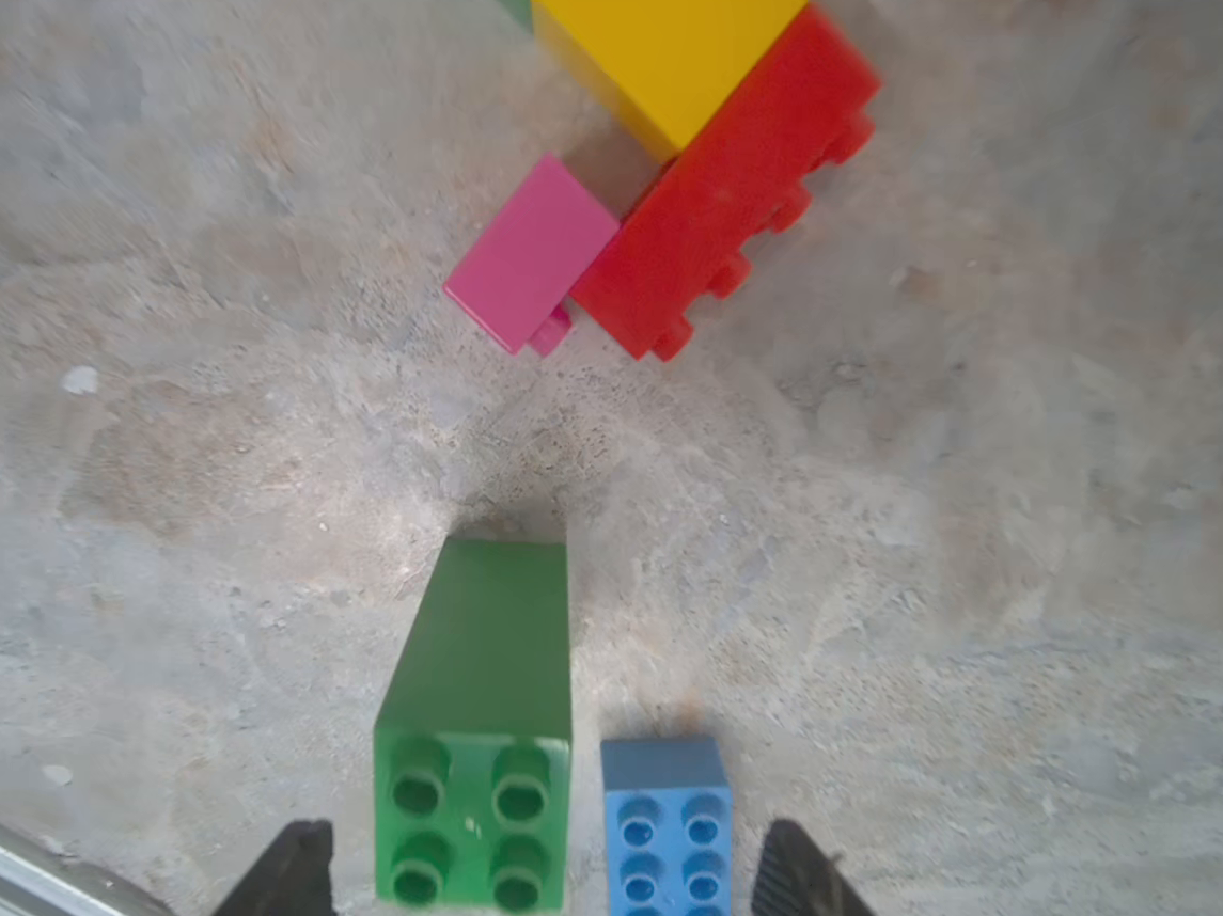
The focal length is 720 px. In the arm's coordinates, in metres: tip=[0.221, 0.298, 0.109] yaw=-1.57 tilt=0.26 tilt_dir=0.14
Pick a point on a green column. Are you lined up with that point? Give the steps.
Green column: at (481, 651)
Spot straight below the gripper: (550, 753)
Offset right in the picture: about -0.013 m
Offset up in the picture: about 0.004 m
Picture right, in the arm's axes = (cos(yaw), sin(yaw)) = (cos(-1.57), sin(-1.57)) = (0.001, -1.000)
Picture up, in the arm's axes = (-sin(yaw), cos(yaw)) = (1.000, 0.001)
Move = offset right * picture right + offset up * picture up = -0.013 * (0.001, -1.000) + 0.004 * (1.000, 0.001) = (0.004, 0.013) m
Target = tip + move = (0.221, 0.298) + (0.004, 0.013) = (0.225, 0.311) m
Distance to move = sqrt(0.004^2 + 0.013^2) = 0.014 m
Lined up (within 0.02 m)? 0.014 < 0.02, so yes
